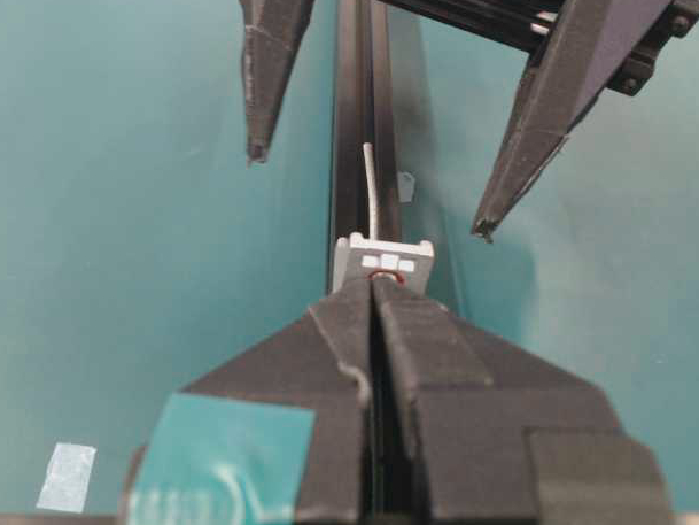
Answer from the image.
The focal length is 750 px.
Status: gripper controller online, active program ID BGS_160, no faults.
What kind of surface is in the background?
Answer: A plain teal or blue-green surface with a dark rail running across it.
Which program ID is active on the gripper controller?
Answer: BGS_160
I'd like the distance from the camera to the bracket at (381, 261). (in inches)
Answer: The z-distance from the camera to the bracket at (381, 261) is 7.0 inches.
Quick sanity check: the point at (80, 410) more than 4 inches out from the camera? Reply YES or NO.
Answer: YES
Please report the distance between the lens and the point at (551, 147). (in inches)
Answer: The depth at the point at (551, 147) is 6.6 inches.
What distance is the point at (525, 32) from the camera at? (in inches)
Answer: The point at (525, 32) lies at roughly 7.9 inches from the camera.
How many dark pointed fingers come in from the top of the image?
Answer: Two
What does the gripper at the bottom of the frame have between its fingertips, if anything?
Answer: It's at a small light grey plastic piece with white squares on it, which looks gripped between the fingertips.
